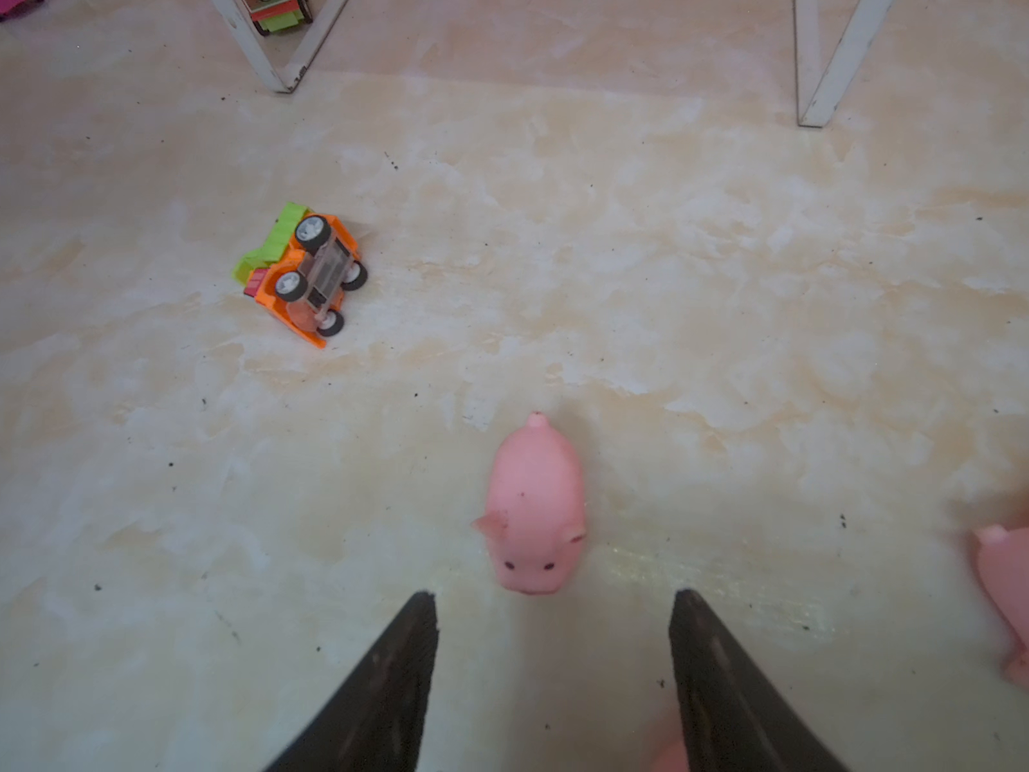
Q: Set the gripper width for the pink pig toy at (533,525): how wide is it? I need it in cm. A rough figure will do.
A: 3
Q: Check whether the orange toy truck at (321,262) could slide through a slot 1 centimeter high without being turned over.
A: Nope.
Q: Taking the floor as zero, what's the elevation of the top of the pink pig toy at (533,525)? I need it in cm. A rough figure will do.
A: 2
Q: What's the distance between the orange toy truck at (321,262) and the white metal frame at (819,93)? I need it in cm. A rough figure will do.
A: 22
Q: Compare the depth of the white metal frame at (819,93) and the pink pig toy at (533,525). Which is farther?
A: white metal frame
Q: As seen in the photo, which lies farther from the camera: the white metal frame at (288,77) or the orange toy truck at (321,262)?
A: white metal frame
